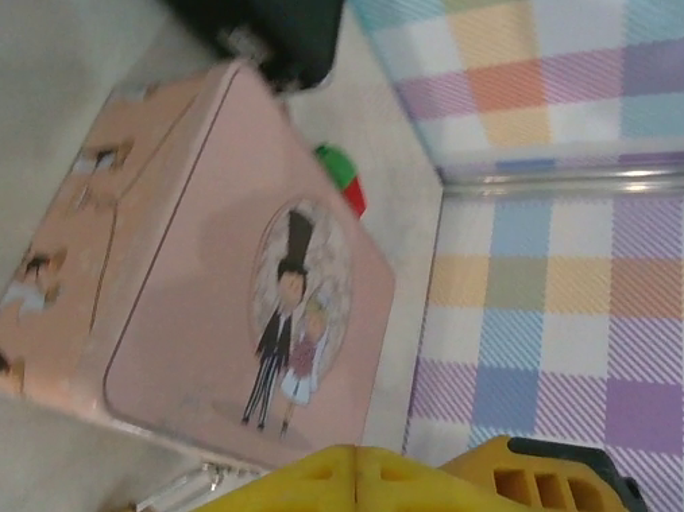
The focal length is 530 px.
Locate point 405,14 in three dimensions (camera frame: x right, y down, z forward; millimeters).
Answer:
(70, -264, 586)

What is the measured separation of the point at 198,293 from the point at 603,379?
0.639 metres

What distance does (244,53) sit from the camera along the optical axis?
1.126ft

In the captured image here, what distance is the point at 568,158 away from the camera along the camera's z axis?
30.68 inches

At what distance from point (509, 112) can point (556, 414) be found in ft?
1.353

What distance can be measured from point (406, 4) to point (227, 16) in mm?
322

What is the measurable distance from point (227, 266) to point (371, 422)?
42.2 cm

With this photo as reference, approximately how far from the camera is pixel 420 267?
0.761m

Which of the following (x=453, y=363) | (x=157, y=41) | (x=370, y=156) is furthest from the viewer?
(x=453, y=363)

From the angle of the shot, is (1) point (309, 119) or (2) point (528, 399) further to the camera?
(2) point (528, 399)

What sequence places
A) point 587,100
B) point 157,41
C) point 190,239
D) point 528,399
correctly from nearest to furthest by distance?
point 190,239
point 157,41
point 587,100
point 528,399

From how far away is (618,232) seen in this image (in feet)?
2.505

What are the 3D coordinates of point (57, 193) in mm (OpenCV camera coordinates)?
(-141, -31, 264)

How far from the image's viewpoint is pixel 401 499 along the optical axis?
7.0 centimetres

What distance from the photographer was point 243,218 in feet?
0.858

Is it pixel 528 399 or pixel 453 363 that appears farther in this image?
pixel 453 363

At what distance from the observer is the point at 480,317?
0.801 m

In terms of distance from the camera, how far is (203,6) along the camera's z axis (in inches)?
12.08

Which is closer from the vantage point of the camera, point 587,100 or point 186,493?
point 186,493

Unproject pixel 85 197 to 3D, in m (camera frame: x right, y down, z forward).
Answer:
(-0.121, -0.028, 0.251)

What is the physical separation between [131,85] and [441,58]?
0.433 meters

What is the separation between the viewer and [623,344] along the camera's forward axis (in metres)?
0.703

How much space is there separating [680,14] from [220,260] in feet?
1.761
